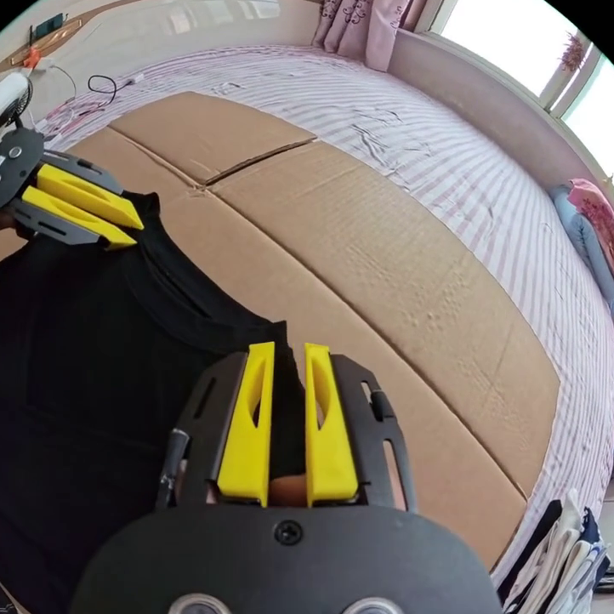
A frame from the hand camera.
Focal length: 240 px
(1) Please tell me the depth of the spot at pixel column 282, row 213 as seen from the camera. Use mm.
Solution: Estimated at 350 millimetres.
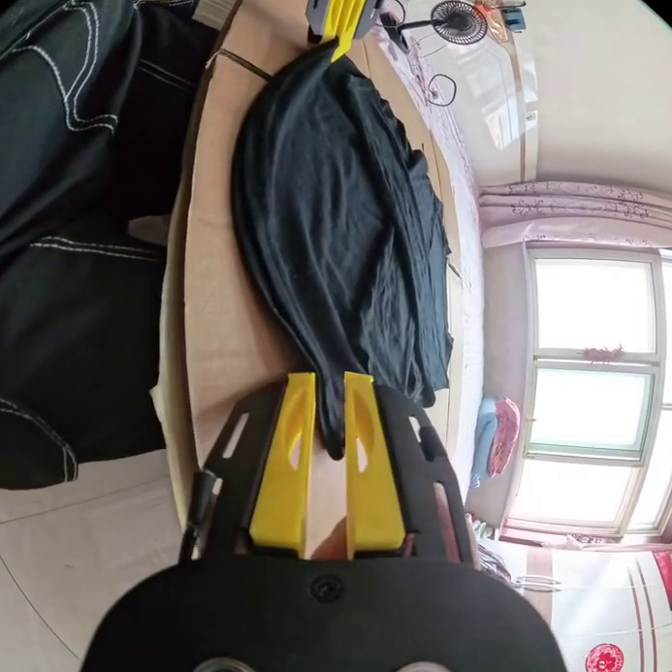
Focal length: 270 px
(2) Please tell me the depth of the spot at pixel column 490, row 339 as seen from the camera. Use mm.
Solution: Estimated at 2677 millimetres.
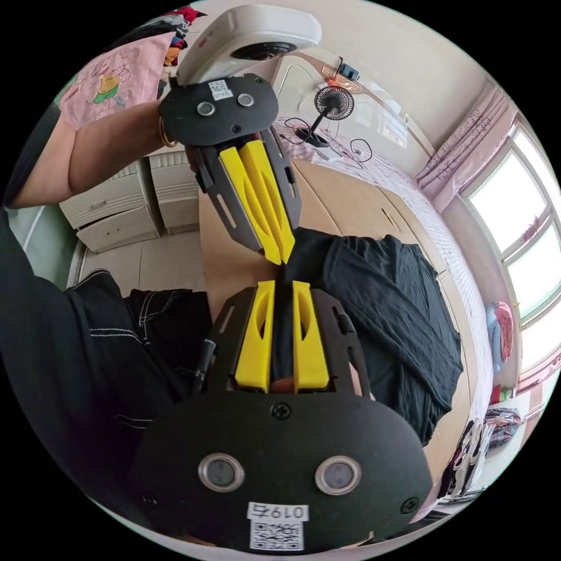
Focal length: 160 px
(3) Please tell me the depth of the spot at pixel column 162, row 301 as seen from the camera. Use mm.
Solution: Estimated at 238 millimetres.
